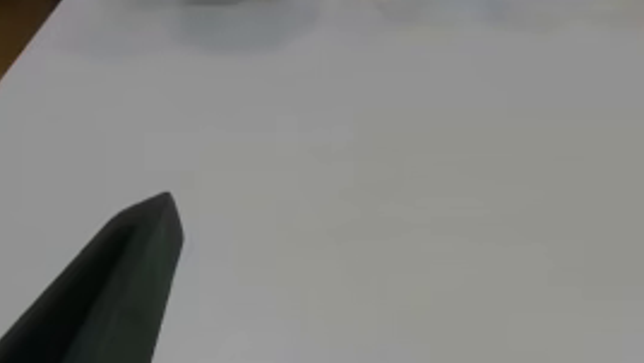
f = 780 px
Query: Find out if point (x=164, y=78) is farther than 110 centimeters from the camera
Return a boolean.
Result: false
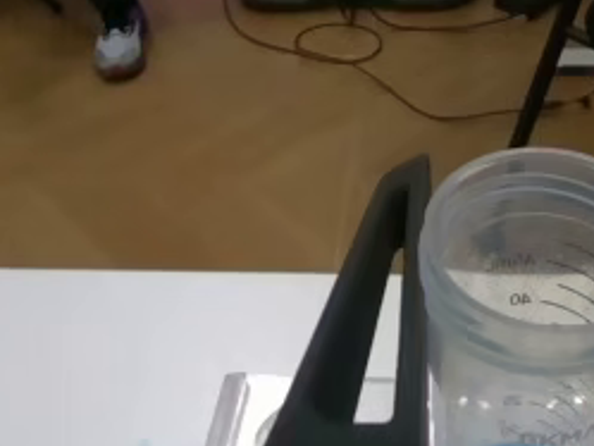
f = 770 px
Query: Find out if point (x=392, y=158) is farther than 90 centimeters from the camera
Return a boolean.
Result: true
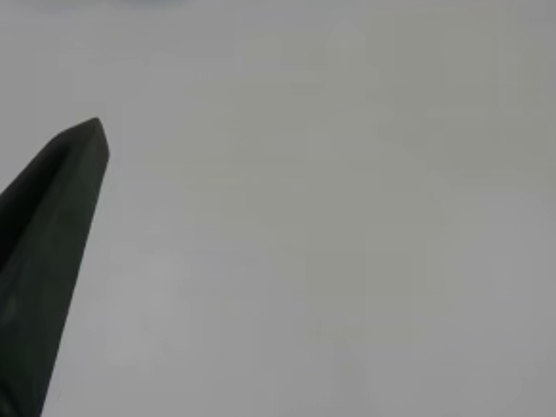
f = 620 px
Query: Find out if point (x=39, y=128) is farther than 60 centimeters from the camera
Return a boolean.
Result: false
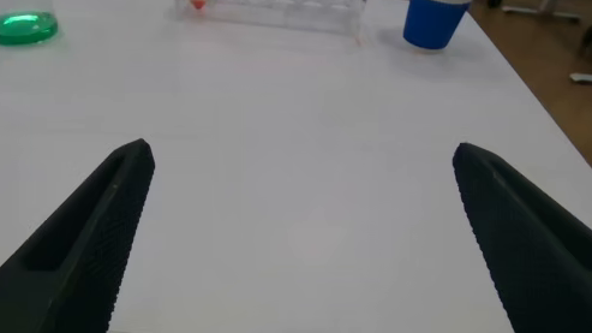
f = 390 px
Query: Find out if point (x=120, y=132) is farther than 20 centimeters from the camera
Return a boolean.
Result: true
